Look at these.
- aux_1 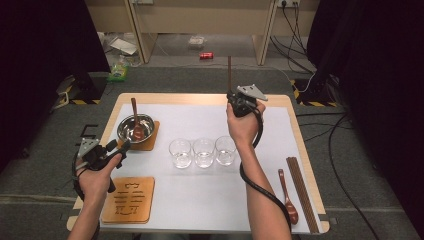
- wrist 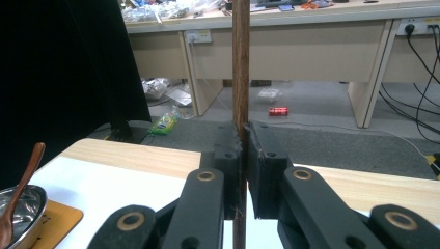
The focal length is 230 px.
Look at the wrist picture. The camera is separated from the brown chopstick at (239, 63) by 9 cm.
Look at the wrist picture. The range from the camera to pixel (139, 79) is 139 cm.
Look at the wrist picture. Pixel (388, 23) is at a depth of 115 cm.
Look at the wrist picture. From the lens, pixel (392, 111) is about 163 cm away.
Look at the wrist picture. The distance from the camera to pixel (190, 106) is 200 cm.
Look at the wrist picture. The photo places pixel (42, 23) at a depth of 118 cm.
